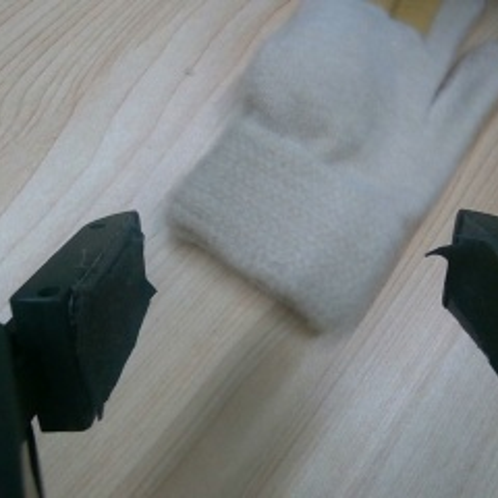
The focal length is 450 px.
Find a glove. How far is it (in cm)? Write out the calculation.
Position in the image: (345, 175)
Opposite edges: (248, 70), (440, 190)
Size in the image = sqrt((440 - 248)^2 + (190 - 70)^2) = 226 px
Physical size ≈ 9.6 cm
Depth = focal length * physical size / size in the image = 450 * 9.6 / 226 = 19.1 cm
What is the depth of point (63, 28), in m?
0.20
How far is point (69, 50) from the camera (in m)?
0.19
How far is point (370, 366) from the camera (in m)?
0.16
